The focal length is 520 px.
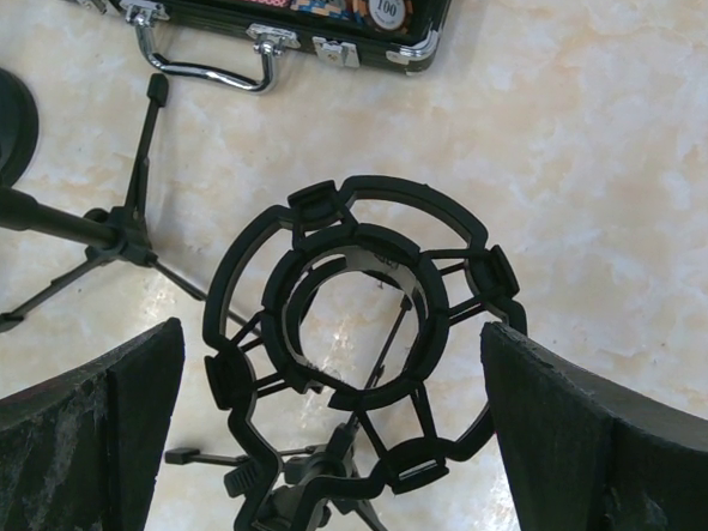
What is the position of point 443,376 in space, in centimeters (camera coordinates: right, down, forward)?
(5.5, 6.9, 32.1)

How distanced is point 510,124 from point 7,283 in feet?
1.208

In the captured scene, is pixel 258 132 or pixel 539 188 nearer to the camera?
pixel 539 188

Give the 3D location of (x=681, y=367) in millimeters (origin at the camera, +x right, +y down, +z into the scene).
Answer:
(192, 60, 305)

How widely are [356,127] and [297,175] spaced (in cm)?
5.1

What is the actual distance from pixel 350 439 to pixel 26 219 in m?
0.190

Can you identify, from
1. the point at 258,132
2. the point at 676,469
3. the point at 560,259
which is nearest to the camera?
the point at 676,469

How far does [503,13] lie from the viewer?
1.126ft

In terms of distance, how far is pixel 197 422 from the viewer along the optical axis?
1.108ft

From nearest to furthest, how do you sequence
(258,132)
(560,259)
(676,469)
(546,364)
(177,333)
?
(676,469), (546,364), (177,333), (560,259), (258,132)

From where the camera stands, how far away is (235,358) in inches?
6.48

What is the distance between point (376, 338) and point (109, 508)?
0.777ft

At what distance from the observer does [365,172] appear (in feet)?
1.123

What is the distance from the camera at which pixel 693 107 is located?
32.1 centimetres

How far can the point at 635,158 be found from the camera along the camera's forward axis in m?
0.322

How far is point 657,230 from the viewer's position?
0.315m

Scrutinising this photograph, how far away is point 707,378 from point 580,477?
0.274 meters

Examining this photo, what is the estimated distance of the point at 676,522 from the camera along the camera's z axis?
0.209 feet

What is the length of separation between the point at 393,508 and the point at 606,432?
26.6 centimetres

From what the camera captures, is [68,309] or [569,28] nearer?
[569,28]

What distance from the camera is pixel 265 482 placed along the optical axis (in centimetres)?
17.3

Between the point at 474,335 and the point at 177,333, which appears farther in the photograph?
the point at 474,335

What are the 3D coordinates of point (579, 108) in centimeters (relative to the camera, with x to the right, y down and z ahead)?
(14.3, -10.0, 33.0)
